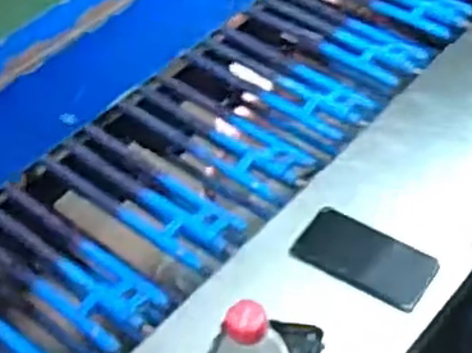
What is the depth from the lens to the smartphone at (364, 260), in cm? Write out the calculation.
Edge pixels: (304, 228), (427, 289)
Physical size across the line of sight ~ 15.9 cm
Apparent size = sqrt((427 - 304)**2 + (289 - 228)**2) = 137 px
Focal length ~ 800 px
Depth = focal length * physical size / apparent size = 800 * 15.9 / 137 = 92.8 cm
